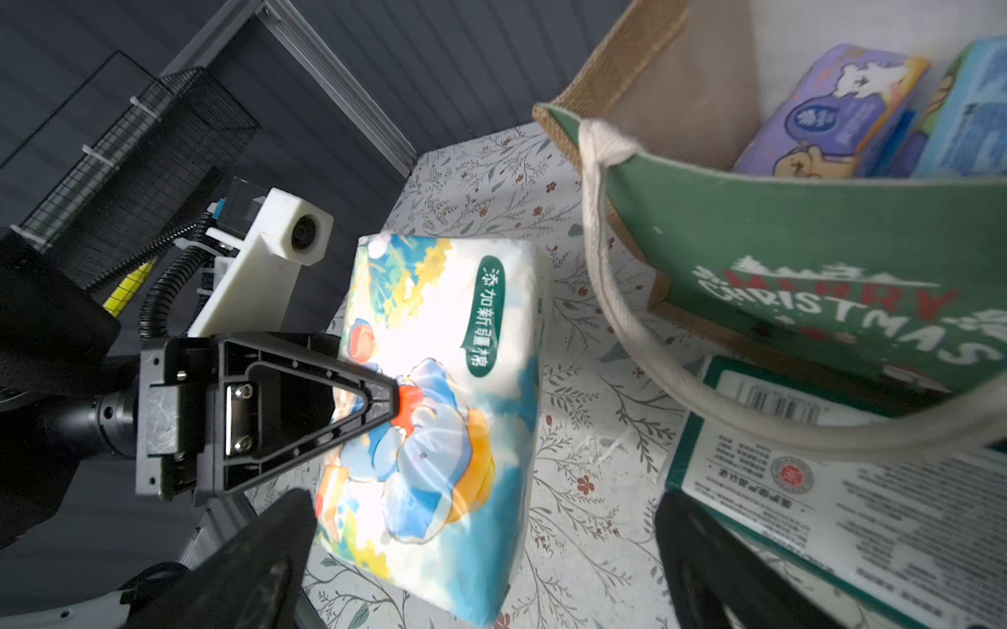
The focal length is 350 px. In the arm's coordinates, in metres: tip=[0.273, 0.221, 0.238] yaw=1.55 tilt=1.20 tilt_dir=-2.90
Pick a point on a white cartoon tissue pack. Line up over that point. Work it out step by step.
White cartoon tissue pack: pixel (421, 503)
Where the gripper would land: (666, 567)
Gap right in the image: about -0.053 m
Gap up in the image: about 0.012 m
Image right, in the arm's axes = (cos(yaw), sin(yaw)) = (cos(1.55), sin(1.55)) = (0.021, 1.000)
Image up, in the arm's axes = (-sin(yaw), cos(yaw)) = (-1.000, 0.021)
Move = gap right * image right + gap up * image up = -0.053 * (0.021, 1.000) + 0.012 * (-1.000, 0.021) = (-0.013, -0.053) m
Goal = tip + move = (0.273, 0.221) + (-0.013, -0.053) = (0.260, 0.168) m
Length of the move = sqrt((-0.013)^2 + (-0.053)^2) = 0.055 m
Lined up already (within 0.02 m)? 0.055 >= 0.02, so no
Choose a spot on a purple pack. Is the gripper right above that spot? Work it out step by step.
Purple pack: pixel (823, 136)
Where the gripper would land: (666, 567)
Gap right in the image: about 0.159 m
Gap up in the image: about 0.178 m
Image right, in the arm's axes = (cos(yaw), sin(yaw)) = (cos(1.55), sin(1.55)) = (0.021, 1.000)
Image up, in the arm's axes = (-sin(yaw), cos(yaw)) = (-1.000, 0.021)
Move = gap right * image right + gap up * image up = 0.159 * (0.021, 1.000) + 0.178 * (-1.000, 0.021) = (-0.175, 0.163) m
Goal = tip + move = (0.273, 0.221) + (-0.175, 0.163) = (0.098, 0.384) m
Length of the move = sqrt((-0.175)^2 + 0.163^2) = 0.239 m
Lined up (within 0.02 m)? 0.239 >= 0.02, so no
